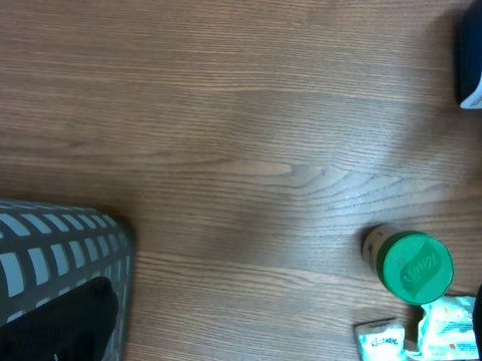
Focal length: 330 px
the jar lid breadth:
0.066 m
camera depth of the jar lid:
0.297 m
